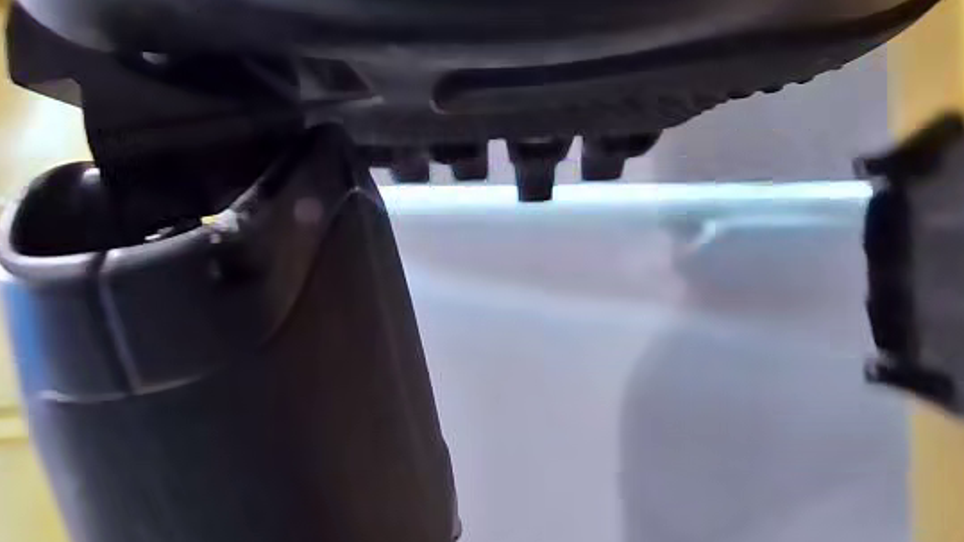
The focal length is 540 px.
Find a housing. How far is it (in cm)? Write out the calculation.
Location: (930, 260)
Edges: (929, 122), (929, 399)
Span in pixels = 399 - 122 = 277 px
True span ≈ 4.7 cm
Distance = focal length × true span / span in pixels = 540 × 4.7 / 277 = 9.2 cm
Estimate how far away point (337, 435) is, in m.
0.061
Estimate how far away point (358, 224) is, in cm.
6.4
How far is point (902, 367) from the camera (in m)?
0.095
